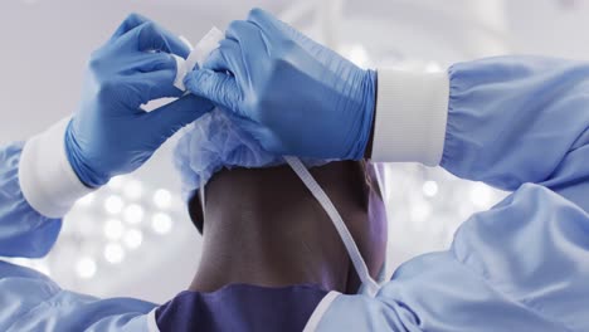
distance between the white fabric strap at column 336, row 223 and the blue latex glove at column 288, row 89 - 13.9 cm.
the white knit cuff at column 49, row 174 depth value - 114.8 cm.
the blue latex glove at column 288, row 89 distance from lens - 97.9 cm.
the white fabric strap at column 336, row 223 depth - 105.4 cm.
